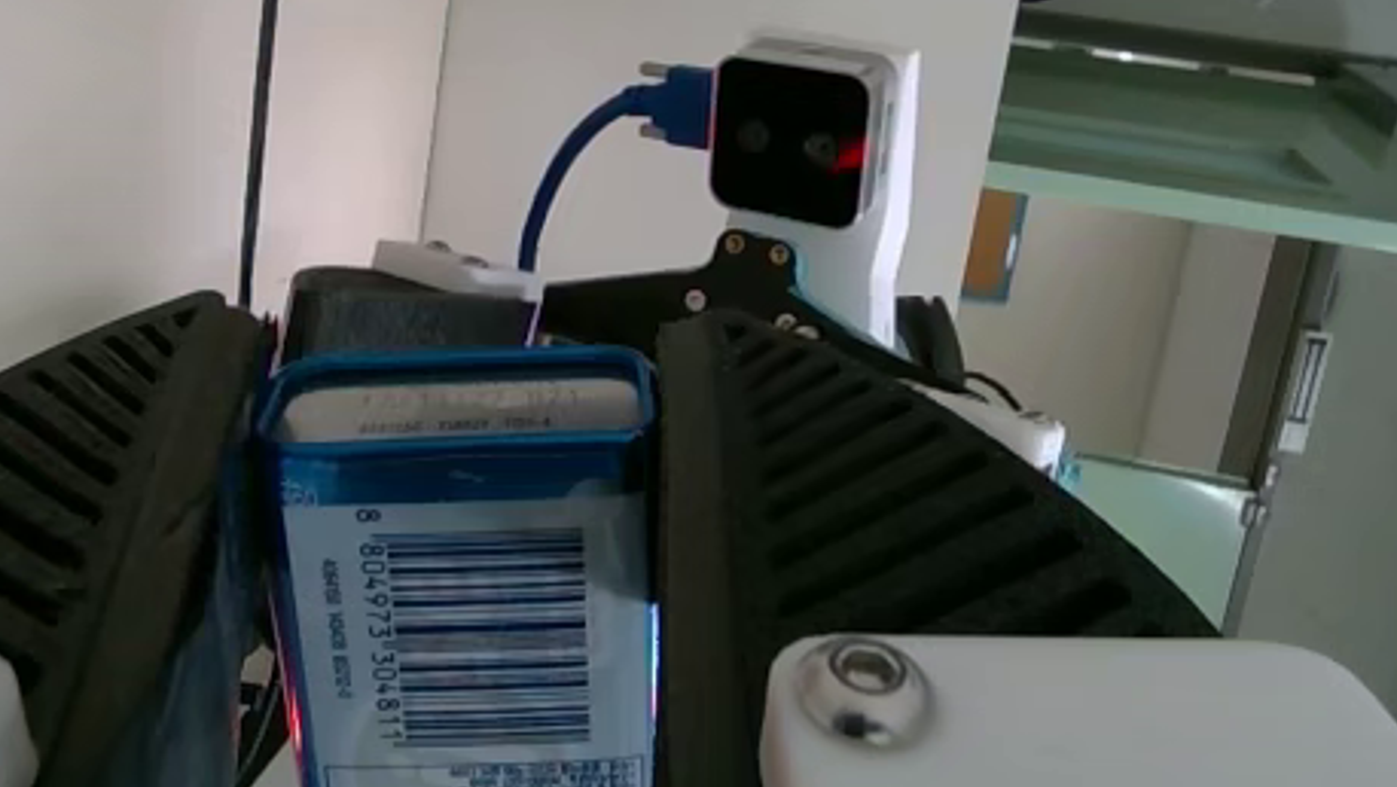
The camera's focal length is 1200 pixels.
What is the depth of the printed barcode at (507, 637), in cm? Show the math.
True size ≈ 1.8 cm
Edges: (395, 641), (587, 635)
Size in pixels = √((587 - 395)² + (641 - 635)²) = 192 px
Depth = focal length × true size / size in pixels = 1200 × 1.8 / 192 = 11.2 cm
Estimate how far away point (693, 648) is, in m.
0.079
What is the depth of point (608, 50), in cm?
82.8
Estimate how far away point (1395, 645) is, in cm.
216.8
